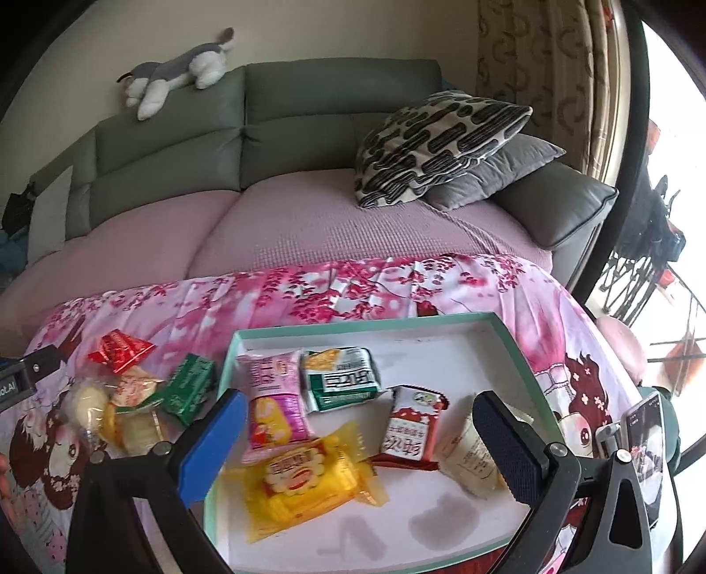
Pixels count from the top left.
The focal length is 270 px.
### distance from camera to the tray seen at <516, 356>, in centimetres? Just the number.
24.9

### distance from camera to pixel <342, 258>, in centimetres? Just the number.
42.2

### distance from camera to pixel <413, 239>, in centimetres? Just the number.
46.1

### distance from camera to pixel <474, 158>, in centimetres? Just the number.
45.5

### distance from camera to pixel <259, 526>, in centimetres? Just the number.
13.3

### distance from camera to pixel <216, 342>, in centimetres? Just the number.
28.5

